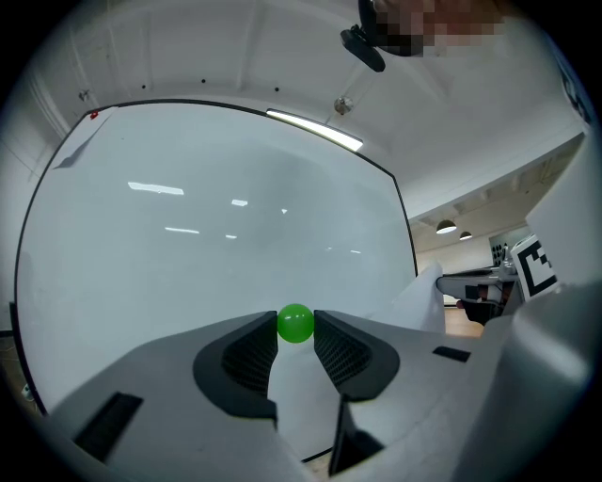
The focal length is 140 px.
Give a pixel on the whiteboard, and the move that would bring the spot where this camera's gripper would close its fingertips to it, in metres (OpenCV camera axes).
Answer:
[208,236], offset (-0.143, -0.060, 0.077)

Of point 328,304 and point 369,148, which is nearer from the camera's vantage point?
point 328,304

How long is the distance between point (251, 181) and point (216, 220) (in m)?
0.096

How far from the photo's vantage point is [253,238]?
0.710 feet

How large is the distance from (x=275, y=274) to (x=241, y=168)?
202 mm

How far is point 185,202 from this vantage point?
0.181m

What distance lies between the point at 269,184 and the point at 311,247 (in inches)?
5.60

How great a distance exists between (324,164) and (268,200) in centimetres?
19.6

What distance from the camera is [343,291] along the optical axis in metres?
0.265

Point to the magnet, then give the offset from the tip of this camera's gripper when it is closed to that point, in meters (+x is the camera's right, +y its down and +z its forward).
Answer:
(293,322), offset (-0.013, 0.011, -0.007)

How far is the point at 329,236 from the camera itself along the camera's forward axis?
283 mm

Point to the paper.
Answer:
(415, 300)

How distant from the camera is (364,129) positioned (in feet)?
6.509

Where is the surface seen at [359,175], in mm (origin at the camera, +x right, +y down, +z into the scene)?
(183, -203, 398)

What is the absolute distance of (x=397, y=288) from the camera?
1.143 ft

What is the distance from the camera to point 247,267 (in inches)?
7.95

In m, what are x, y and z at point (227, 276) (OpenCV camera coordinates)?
(-0.105, 0.050, 0.186)

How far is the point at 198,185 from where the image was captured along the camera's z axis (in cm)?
19.5

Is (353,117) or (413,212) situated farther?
(413,212)

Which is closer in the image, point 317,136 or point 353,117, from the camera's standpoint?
point 317,136
